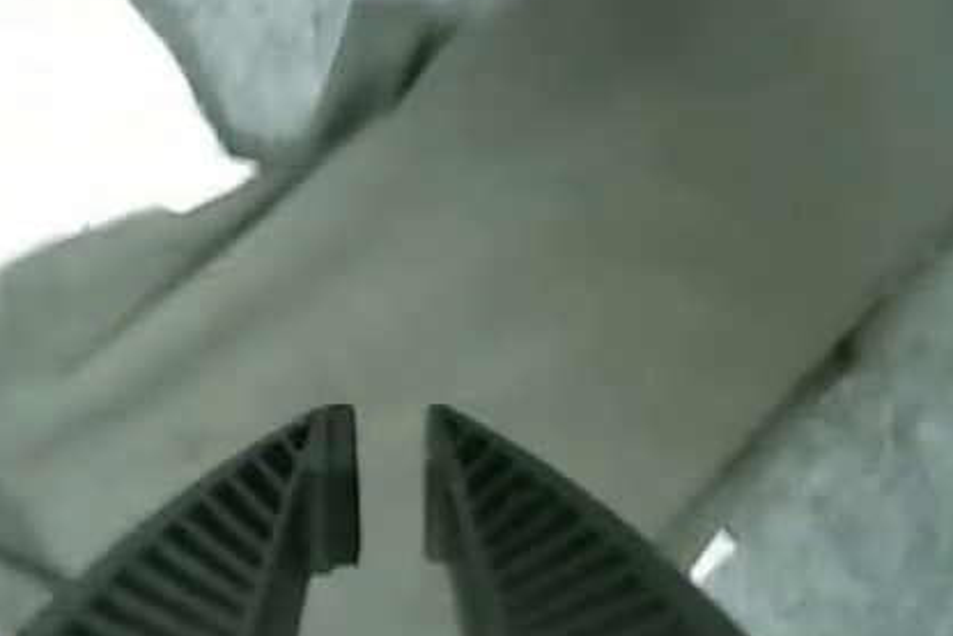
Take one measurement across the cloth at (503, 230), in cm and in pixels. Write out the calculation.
Actual span ~ 14.5 cm
Edges: (374, 12), (681, 529)
Apparent span = sqrt((681 - 374)**2 + (529 - 12)**2) = 601 px
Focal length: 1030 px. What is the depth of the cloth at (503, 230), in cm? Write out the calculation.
Distance from the camera = focal length * actual span / apparent span = 1030 * 14.5 / 601 = 24.9 cm
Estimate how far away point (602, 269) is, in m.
0.246
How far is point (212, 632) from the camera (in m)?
0.092
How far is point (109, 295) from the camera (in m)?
0.256
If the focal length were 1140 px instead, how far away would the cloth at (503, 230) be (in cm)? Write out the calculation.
Distance from the camera = focal length * actual span / apparent span = 1140 * 14.5 / 601 = 27.5 cm
